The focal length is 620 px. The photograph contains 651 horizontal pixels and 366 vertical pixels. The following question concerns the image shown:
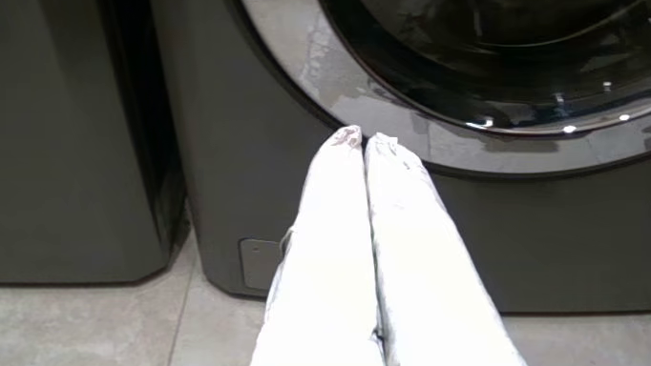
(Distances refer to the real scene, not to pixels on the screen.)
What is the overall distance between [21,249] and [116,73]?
0.309 m

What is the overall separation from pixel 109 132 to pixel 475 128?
37.4 cm

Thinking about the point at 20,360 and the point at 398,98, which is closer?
the point at 398,98

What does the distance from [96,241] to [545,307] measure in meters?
0.588

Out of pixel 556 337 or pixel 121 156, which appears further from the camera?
pixel 556 337

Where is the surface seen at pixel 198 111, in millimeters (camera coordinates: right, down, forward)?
(-125, -69, 609)

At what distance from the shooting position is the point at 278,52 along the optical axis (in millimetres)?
534

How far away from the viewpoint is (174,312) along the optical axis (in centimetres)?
84.7

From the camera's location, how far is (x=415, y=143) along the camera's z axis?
602 mm

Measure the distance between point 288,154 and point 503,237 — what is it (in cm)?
27.3

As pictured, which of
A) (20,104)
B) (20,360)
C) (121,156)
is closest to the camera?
(20,104)

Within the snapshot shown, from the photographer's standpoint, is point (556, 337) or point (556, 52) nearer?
point (556, 52)

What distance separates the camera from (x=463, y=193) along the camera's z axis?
0.668 m

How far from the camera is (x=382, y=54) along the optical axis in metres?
0.543

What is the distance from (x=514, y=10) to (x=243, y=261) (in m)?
0.441

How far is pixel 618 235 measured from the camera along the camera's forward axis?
725mm

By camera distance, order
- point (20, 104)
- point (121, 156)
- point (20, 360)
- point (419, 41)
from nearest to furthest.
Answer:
point (419, 41), point (20, 104), point (121, 156), point (20, 360)

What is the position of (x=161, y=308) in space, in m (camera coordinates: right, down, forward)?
(-0.225, 0.171, 0.851)

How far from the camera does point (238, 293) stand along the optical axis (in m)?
0.845

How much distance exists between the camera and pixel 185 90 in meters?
0.594

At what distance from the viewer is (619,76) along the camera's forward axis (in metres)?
0.559

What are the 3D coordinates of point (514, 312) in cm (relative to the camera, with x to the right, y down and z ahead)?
(25.4, 17.4, 85.2)

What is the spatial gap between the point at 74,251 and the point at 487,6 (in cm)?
57.6
